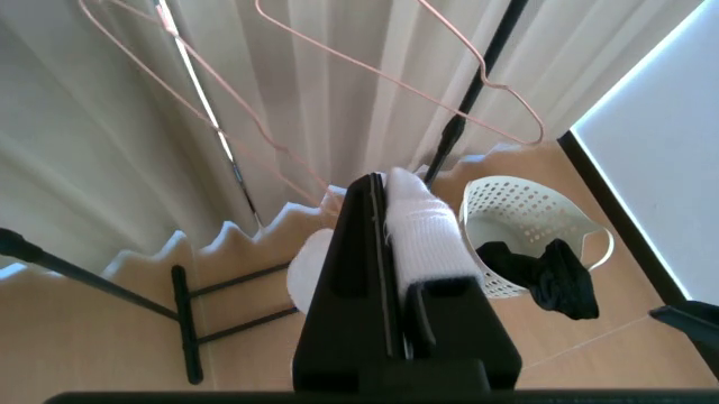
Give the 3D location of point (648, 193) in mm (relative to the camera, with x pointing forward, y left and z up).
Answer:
(1377, -1106, 26)

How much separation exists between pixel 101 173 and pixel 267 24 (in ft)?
1.830

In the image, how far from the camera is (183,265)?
1343mm

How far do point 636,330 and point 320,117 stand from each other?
4.563 ft

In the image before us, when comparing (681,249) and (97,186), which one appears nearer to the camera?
(97,186)

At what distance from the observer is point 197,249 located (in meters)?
1.369

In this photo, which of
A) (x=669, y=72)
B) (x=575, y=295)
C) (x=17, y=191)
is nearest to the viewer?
(x=17, y=191)

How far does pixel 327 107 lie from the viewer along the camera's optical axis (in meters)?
0.986

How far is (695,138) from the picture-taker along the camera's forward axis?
118.5cm

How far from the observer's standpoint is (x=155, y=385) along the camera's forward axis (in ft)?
3.776

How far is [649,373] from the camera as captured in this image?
1288mm

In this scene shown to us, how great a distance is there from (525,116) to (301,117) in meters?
0.926

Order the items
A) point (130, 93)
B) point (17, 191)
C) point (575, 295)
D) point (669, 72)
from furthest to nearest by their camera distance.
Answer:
point (669, 72)
point (575, 295)
point (17, 191)
point (130, 93)

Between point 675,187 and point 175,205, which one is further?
point 675,187

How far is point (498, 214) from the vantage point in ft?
4.692

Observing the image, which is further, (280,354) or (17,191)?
(280,354)

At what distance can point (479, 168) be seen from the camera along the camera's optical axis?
5.336 ft

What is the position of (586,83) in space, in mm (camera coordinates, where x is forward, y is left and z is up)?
(1327, -839, 424)

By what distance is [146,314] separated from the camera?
4.118 feet

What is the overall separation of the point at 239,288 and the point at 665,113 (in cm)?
159.9

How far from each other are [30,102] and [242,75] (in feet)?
1.231

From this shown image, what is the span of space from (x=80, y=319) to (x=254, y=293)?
57.5cm

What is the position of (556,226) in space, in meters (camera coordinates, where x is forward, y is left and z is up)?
(1.268, -0.695, -0.088)
